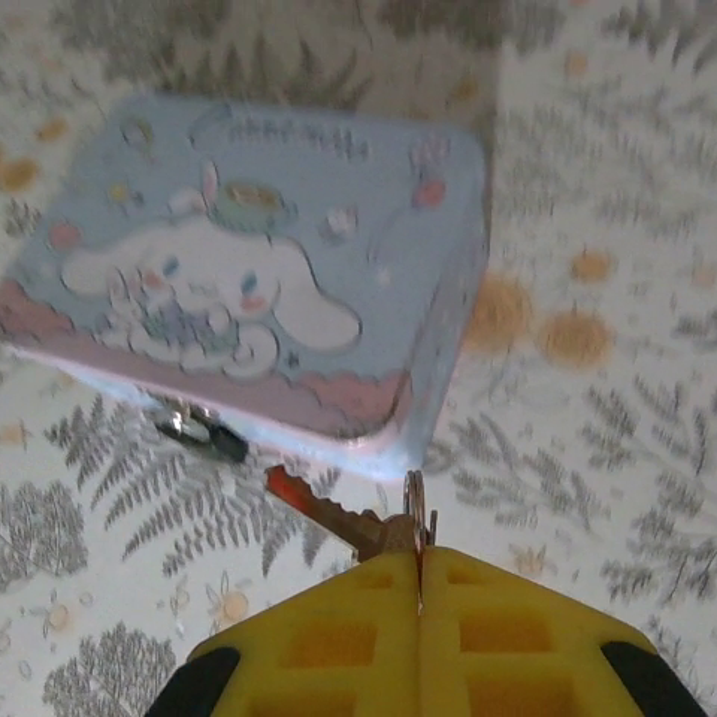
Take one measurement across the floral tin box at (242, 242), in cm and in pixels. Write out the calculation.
Real size ≈ 14.2 cm
Edges: (210, 443), (264, 107)
Apparent size = √((264 − 210)² + (443 − 107)²) = 340 px
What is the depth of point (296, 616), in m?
0.07
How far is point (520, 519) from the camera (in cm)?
23.1
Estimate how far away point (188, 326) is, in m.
0.21
